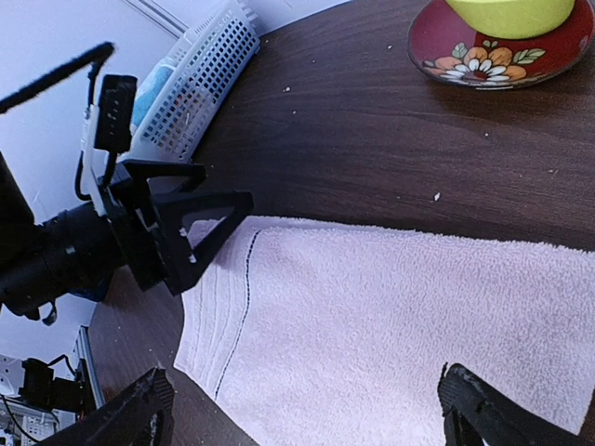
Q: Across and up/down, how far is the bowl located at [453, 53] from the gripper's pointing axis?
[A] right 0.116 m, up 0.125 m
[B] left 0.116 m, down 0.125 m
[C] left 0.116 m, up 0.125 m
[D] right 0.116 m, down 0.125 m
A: [A] right 0.116 m, up 0.125 m
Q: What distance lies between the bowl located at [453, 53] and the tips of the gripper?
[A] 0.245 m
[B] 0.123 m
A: [A] 0.245 m
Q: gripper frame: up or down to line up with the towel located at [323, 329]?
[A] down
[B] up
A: [A] down
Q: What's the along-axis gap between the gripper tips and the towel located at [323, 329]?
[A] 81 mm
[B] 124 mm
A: [A] 81 mm
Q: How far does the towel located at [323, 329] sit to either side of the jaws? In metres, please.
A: Right 0.011 m
